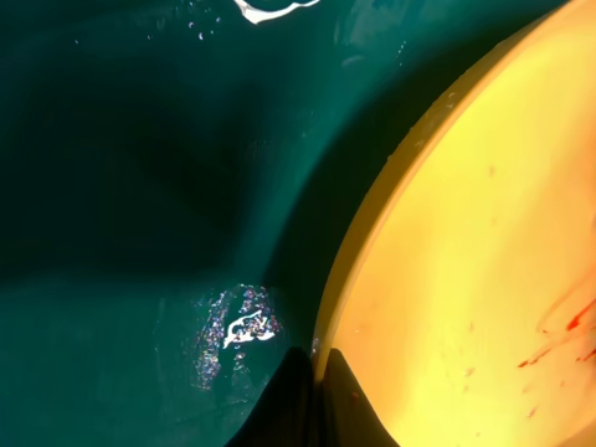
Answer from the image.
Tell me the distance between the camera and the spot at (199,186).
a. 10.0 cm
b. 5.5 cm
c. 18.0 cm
a

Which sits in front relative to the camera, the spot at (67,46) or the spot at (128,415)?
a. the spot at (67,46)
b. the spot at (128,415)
a

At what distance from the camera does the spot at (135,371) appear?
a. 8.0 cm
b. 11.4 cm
b

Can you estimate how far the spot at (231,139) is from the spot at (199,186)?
1.4 cm

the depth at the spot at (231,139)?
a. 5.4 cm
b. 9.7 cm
b

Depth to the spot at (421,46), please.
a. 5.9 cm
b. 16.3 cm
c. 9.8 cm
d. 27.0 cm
c

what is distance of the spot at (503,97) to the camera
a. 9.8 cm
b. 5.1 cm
a

